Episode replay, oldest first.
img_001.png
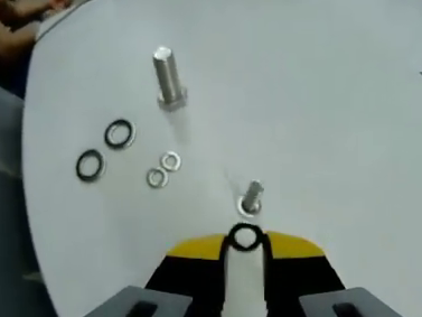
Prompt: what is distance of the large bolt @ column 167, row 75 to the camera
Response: 206 mm

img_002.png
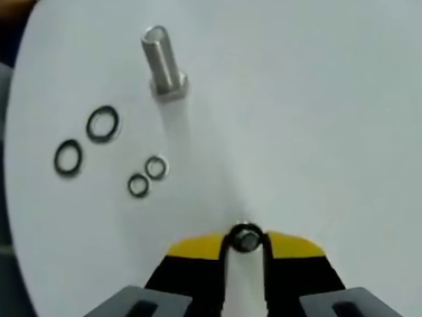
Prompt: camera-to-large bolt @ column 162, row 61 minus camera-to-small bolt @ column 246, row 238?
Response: 27 mm

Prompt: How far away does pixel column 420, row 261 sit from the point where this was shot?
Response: 145 mm

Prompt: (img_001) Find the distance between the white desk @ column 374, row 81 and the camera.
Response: 257 mm

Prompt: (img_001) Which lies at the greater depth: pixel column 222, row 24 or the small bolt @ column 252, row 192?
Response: pixel column 222, row 24

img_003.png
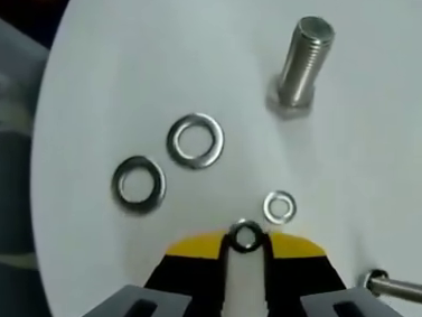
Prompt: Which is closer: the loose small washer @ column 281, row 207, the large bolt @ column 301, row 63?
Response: the large bolt

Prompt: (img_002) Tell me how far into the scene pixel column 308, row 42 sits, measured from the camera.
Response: 212 mm

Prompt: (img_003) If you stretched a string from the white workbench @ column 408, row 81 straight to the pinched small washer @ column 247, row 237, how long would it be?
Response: 188 mm

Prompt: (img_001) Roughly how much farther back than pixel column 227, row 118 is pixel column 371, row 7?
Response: 110 mm

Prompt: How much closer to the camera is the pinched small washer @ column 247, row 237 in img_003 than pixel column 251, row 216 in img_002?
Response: 41 mm

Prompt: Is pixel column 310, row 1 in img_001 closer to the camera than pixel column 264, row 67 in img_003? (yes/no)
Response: no

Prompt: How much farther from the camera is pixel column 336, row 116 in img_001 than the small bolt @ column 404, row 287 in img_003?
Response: 159 mm

